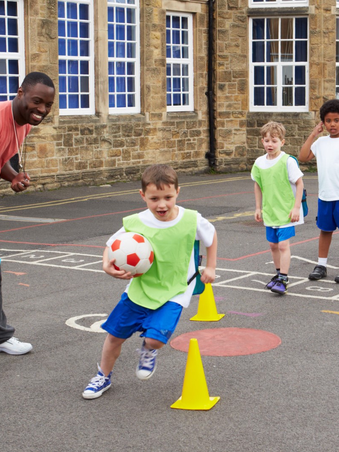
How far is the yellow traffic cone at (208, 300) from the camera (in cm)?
717.6
